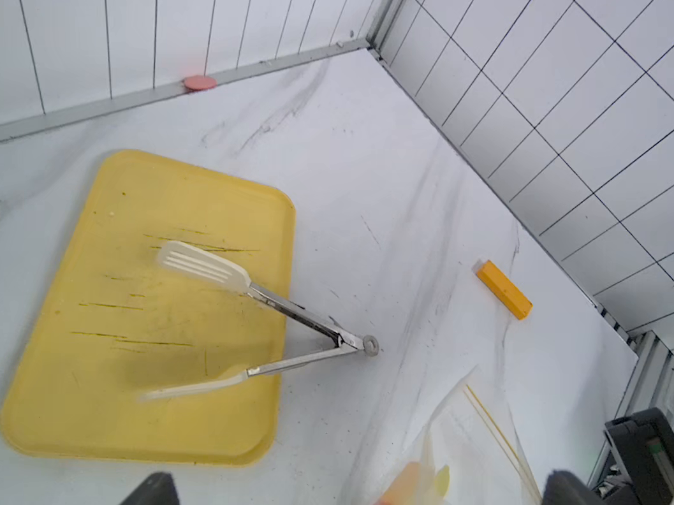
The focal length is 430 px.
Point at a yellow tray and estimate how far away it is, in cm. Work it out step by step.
Position in the image: (136, 329)
Opposite edges: (135, 459), (162, 157)
Span in the image = √((162 - 135)² + (459 - 157)²) = 303 px
True span ≈ 30.4 cm
Distance from the camera = focal length · true span / span in the image = 430 · 30.4 / 303 = 43.1 cm
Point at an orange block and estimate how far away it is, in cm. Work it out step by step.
Position in the image: (490, 273)
Opposite edges: (482, 266), (528, 314)
Span in the image = √((528 - 482)² + (314 - 266)²) = 66 px
True span ≈ 9.0 cm
Distance from the camera = focal length · true span / span in the image = 430 · 9.0 / 66 = 58.6 cm
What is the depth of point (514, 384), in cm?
56.2
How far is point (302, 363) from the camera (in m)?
0.46
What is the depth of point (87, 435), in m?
0.35
